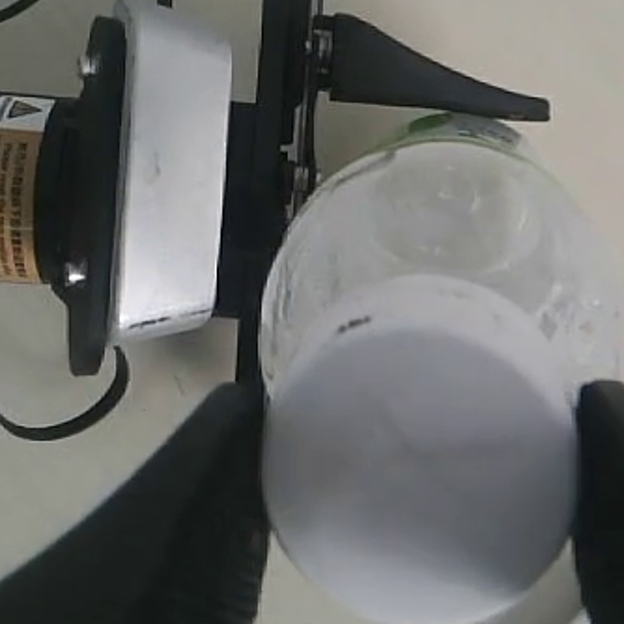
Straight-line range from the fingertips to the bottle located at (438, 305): 1.0 in.
